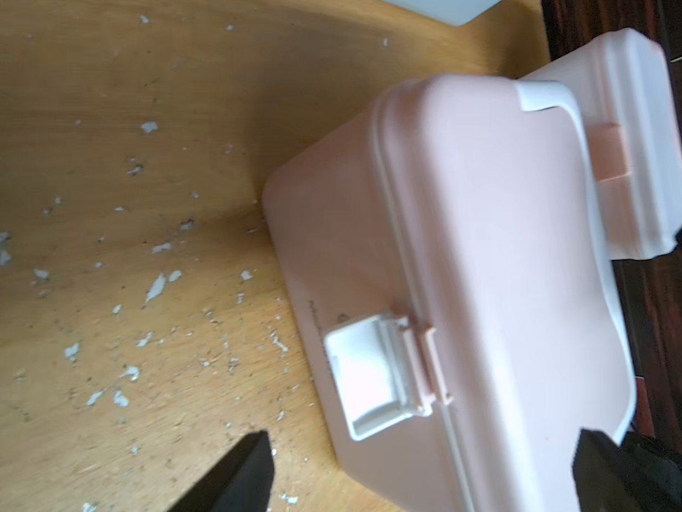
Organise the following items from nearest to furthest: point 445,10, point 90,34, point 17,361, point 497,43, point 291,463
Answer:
point 17,361, point 90,34, point 291,463, point 445,10, point 497,43

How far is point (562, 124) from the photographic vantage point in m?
0.191

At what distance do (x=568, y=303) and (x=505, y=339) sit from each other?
0.198ft

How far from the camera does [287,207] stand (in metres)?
0.223

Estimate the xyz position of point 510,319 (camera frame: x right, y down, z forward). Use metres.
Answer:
(0.071, 0.025, 0.147)

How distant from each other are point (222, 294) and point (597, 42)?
0.379 metres

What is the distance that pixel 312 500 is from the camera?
26.1 centimetres

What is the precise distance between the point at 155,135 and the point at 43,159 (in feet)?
0.155

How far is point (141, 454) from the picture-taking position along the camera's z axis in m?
0.213

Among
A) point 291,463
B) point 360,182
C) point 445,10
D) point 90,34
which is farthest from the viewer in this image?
point 445,10

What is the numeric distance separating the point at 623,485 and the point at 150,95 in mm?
258

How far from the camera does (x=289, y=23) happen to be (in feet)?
0.906

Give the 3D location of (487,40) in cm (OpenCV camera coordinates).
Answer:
(18.4, -25.3, 43.0)

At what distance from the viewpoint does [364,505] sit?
283mm

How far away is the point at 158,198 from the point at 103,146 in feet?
0.106

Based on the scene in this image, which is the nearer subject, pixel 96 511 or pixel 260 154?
pixel 96 511

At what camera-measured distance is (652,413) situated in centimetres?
53.7

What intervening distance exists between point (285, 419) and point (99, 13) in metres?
0.234

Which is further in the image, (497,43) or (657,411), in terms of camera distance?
(657,411)

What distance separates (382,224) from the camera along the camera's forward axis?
15.5 centimetres

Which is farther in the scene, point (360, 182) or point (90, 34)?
point (90, 34)

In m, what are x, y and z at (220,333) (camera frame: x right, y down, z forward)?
(-0.066, 0.042, 0.237)

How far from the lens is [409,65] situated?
0.344 meters
